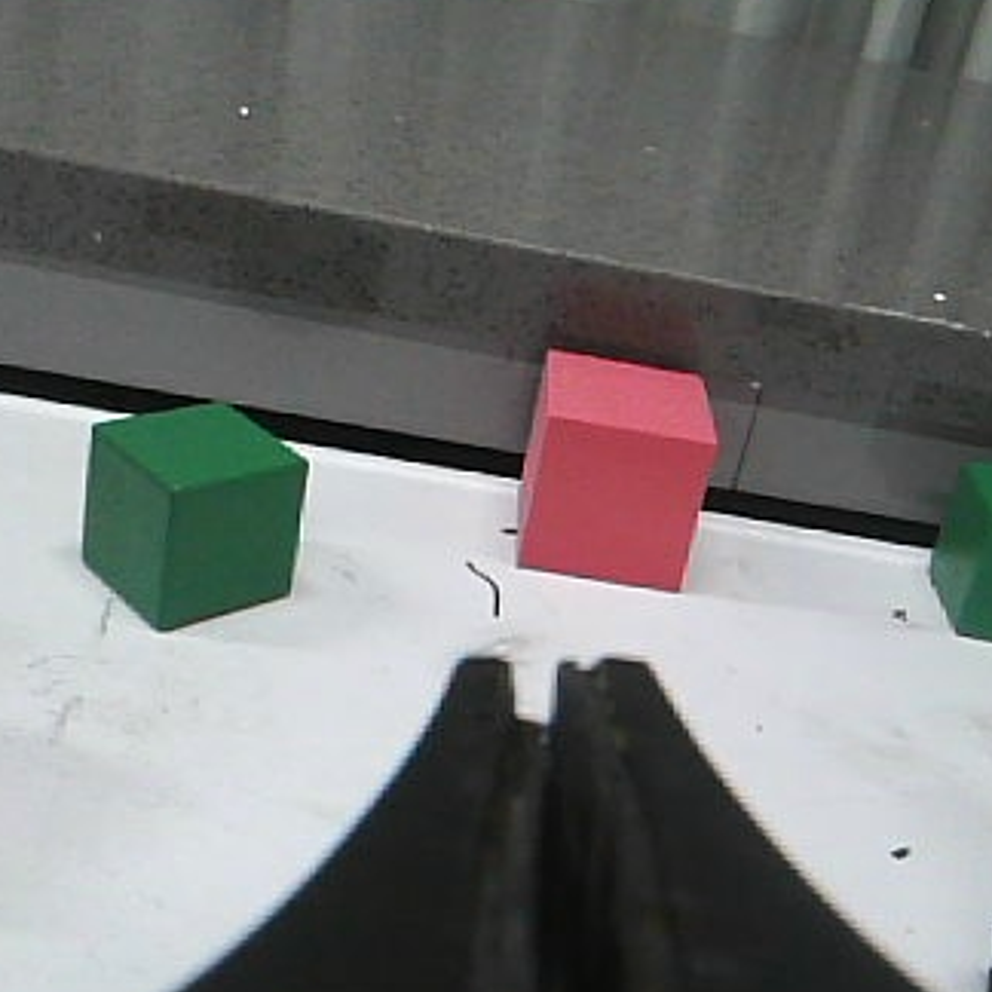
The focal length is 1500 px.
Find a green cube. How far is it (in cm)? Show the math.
Pixel: (194, 491)
Edge pixels: (84, 517), (298, 517)
Apparent span = 298 - 84 = 214 px
Physical span: about 6.5 cm
Depth = focal length * physical span / apparent span = 1500 * 6.5 / 214 = 45.6 cm
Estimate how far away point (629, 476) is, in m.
0.510
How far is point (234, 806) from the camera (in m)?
0.387
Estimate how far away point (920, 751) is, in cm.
47.2
